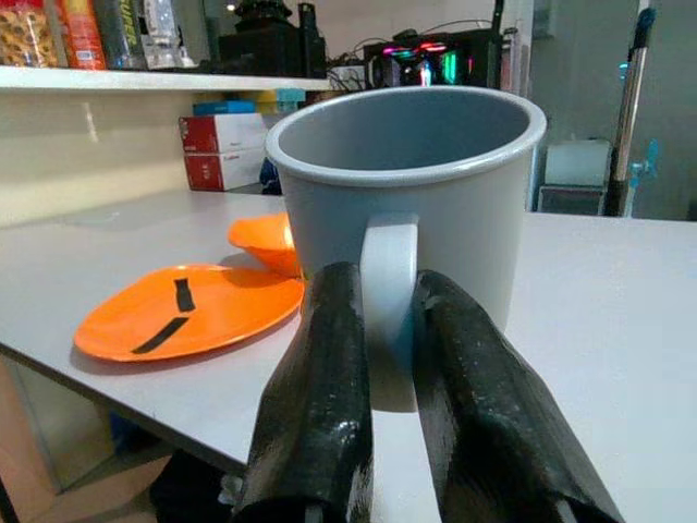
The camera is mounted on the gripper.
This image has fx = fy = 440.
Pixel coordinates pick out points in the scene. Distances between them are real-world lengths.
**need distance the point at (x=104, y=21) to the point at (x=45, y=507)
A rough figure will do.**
approx. 108 cm

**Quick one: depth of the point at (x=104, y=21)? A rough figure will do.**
approx. 89 cm

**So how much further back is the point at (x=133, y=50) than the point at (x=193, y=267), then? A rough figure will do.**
approx. 40 cm

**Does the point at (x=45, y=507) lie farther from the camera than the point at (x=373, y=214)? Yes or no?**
yes

